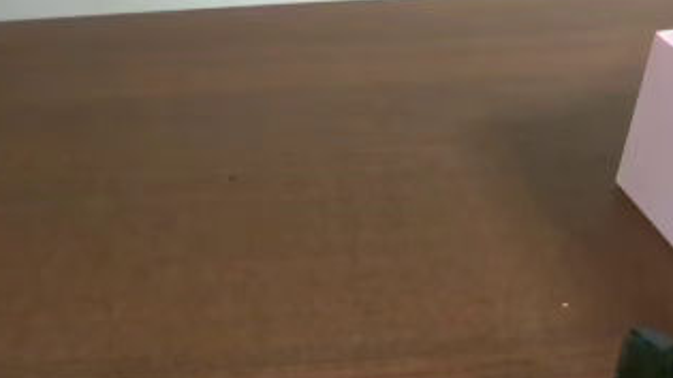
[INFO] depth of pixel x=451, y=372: 30 cm
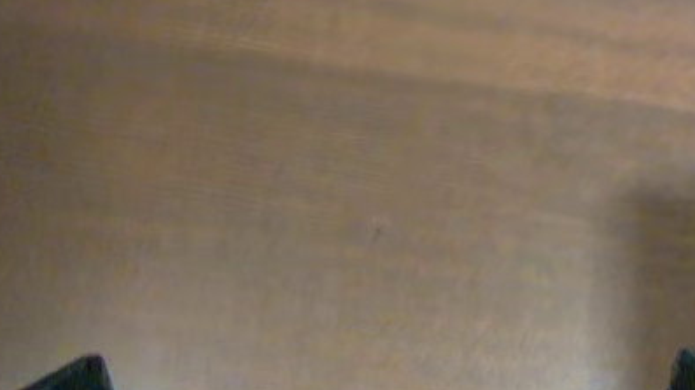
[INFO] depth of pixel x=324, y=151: 38 cm
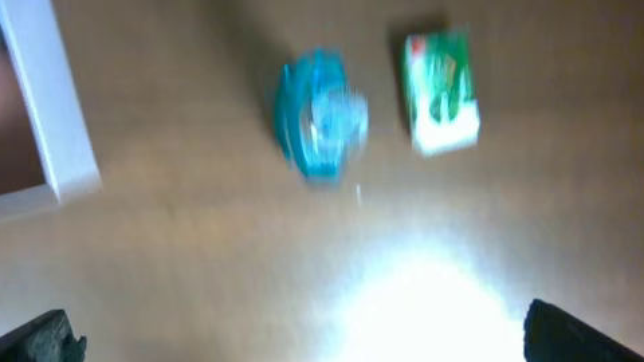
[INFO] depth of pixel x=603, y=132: 44 cm
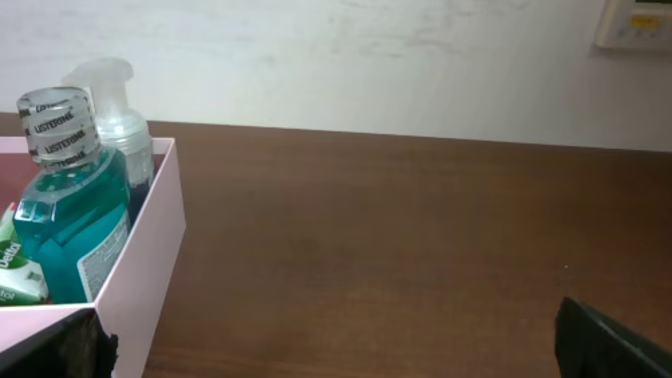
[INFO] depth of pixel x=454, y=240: 42 cm
